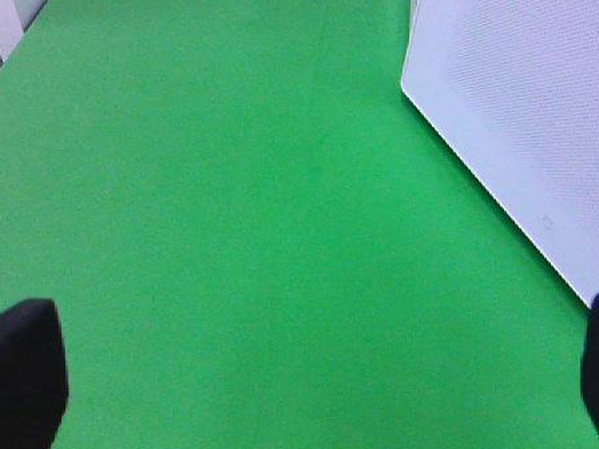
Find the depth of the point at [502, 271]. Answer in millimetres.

About 436 mm

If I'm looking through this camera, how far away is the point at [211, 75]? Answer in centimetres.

About 55.2 cm

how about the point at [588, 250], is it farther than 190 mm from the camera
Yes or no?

Yes

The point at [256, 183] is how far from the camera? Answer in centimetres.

About 48.2 cm

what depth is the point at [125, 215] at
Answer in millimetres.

About 465 mm

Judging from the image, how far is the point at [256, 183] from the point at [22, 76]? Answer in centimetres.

About 22.7 cm

